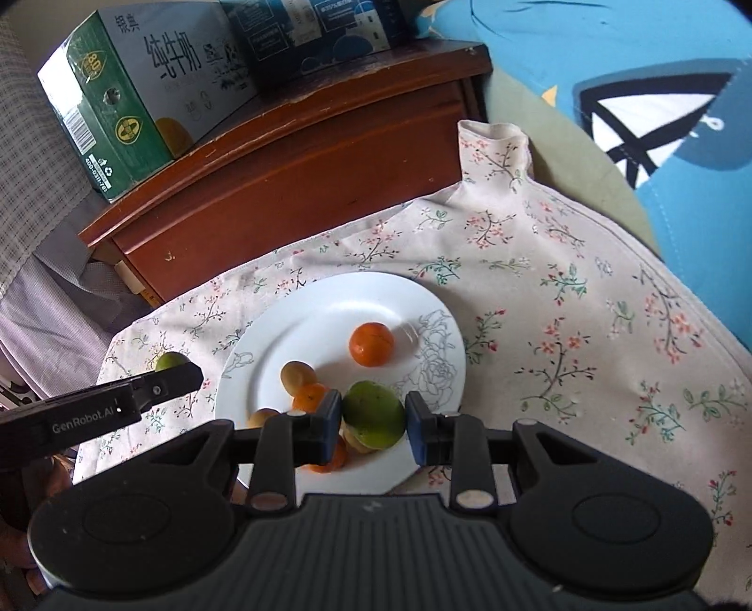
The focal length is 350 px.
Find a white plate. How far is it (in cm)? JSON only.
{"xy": [309, 327], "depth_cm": 30.4}
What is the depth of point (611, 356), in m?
0.198
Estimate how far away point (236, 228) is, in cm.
36.1
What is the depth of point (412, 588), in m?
0.037
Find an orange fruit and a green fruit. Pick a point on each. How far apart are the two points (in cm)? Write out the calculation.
Orange fruit: at (372, 342), depth ≈ 24.3 cm
Green fruit: at (372, 410), depth ≈ 13.4 cm
Offset across the image ≈ 1.9 cm
Depth offset = 24.3 - 13.4 = 10.9 cm
Distance = √(offset across the image² + depth offset²) = √(1.9² + 10.9²) = 11.1 cm
